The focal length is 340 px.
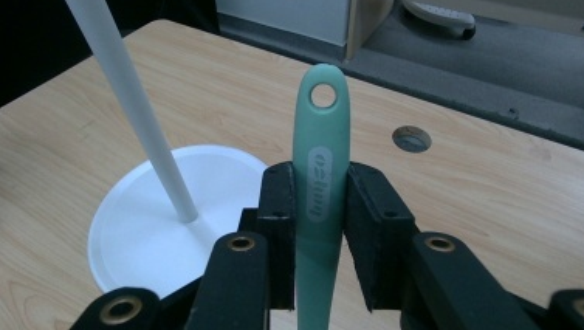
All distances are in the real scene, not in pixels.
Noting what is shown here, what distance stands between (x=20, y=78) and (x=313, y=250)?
176.7 cm

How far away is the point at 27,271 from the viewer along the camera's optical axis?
1.078 feet

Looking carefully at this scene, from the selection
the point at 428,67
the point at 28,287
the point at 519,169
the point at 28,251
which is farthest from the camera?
the point at 428,67

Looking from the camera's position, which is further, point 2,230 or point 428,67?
point 428,67

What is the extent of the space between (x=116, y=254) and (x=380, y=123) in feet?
1.158

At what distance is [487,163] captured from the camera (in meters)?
0.410

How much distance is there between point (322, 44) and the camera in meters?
1.628

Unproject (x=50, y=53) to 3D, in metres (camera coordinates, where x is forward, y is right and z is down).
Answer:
(1.467, -1.061, -0.490)

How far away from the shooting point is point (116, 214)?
35.9cm

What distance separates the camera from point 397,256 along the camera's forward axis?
7.6 cm

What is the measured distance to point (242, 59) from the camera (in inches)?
22.56

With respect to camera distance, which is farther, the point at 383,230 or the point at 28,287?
the point at 28,287

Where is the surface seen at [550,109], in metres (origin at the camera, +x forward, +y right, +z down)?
(1.386, 1.068, -0.230)

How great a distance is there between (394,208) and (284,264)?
1.12 inches

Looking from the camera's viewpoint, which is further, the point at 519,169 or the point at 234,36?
the point at 234,36

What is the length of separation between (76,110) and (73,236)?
224 millimetres

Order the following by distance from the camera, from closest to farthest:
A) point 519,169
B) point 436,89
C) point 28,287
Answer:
1. point 28,287
2. point 519,169
3. point 436,89

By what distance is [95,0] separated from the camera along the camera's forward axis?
0.600 ft

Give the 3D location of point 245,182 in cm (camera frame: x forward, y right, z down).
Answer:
(38.4, -5.3, 1.9)

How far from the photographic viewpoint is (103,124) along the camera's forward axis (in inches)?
18.48

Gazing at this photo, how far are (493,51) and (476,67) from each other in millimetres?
183

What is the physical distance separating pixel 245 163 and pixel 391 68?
138.8 cm

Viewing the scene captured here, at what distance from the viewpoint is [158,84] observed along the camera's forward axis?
0.531 metres
